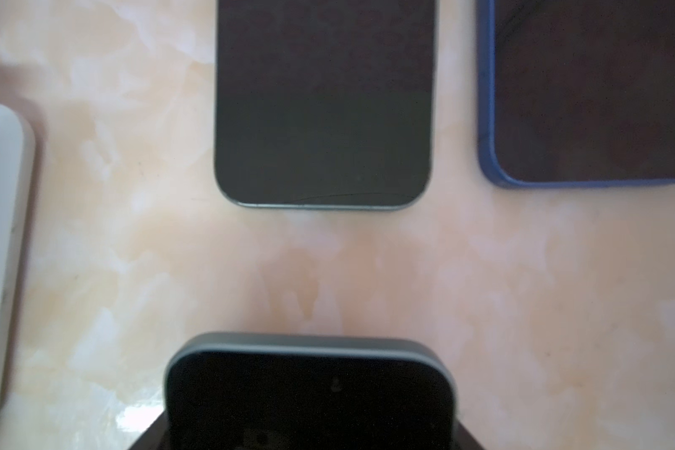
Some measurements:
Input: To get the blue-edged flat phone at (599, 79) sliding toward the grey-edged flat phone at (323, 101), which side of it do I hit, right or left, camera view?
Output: right
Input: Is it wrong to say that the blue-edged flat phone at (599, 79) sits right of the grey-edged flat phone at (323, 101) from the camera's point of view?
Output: no
